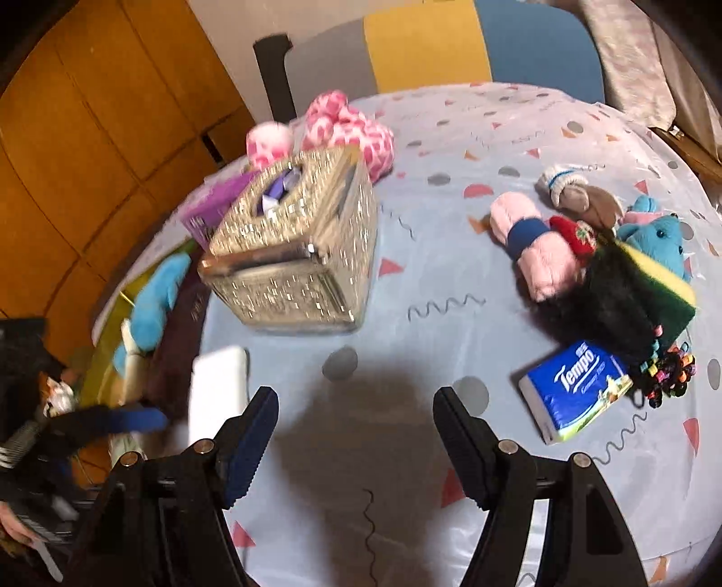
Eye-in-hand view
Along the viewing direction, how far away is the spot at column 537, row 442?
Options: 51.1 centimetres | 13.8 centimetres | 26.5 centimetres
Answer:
13.8 centimetres
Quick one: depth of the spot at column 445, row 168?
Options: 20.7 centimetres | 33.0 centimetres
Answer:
33.0 centimetres
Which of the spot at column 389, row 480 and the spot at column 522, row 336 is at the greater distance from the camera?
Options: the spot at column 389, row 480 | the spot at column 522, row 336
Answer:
the spot at column 522, row 336
